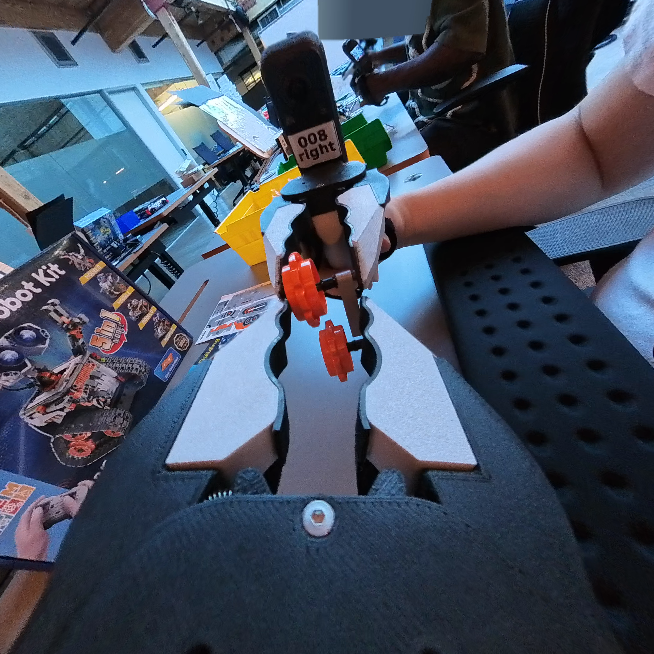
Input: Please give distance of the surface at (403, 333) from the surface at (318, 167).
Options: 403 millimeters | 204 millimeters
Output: 204 millimeters
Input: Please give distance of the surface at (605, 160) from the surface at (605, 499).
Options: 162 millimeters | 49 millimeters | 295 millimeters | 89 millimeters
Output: 295 millimeters
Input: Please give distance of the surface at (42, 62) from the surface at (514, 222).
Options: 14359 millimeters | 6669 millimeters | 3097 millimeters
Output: 6669 millimeters
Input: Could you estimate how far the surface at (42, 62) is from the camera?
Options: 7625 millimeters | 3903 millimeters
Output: 3903 millimeters
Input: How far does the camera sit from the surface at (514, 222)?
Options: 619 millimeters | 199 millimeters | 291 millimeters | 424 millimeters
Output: 291 millimeters
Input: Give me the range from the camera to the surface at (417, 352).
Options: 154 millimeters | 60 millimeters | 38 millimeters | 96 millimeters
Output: 96 millimeters
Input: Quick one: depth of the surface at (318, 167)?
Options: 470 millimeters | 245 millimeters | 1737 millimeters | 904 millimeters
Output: 245 millimeters
